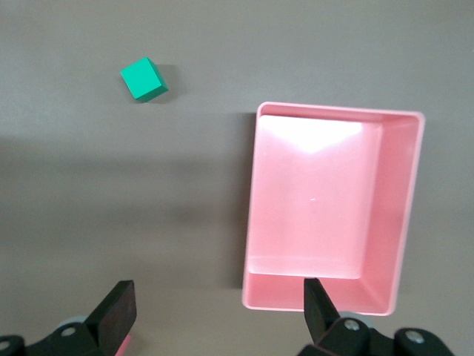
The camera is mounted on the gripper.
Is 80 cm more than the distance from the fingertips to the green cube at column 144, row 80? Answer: Yes
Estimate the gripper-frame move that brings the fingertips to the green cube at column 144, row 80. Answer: Left 13.5 cm; up 18.0 cm; forward 30.8 cm
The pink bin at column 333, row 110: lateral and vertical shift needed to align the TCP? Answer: Right 14.9 cm; up 12.9 cm
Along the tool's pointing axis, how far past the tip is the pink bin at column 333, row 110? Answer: Approx. 26.1 cm
